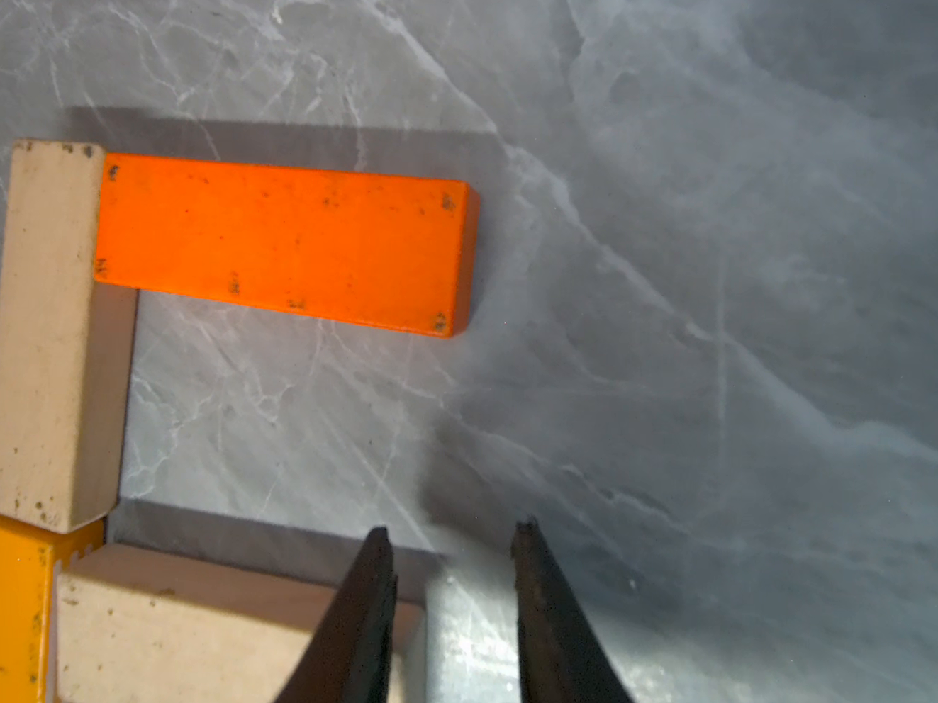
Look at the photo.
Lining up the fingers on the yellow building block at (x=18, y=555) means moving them 4.3in left and 0.9in down.
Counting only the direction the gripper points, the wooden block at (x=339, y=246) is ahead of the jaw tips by 1.1in.
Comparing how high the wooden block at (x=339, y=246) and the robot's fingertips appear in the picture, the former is higher.
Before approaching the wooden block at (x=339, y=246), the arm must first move 1.0in left and 2.0in up.
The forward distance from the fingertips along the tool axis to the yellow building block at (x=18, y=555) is 0.6in.
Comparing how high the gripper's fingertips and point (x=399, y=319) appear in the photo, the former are lower.
